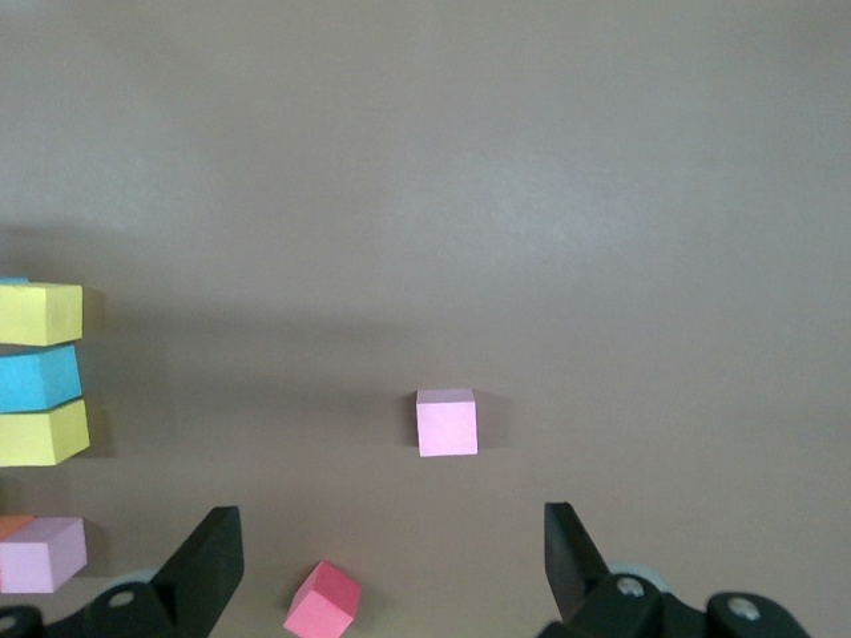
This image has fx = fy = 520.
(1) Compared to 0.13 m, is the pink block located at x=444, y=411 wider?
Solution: no
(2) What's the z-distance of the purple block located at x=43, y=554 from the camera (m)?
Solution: 0.581 m
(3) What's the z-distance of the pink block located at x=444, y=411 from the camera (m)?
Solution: 0.551 m
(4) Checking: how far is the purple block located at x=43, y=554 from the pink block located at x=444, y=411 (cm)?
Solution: 48.8 cm
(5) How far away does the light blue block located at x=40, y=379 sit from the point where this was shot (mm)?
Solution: 554 mm
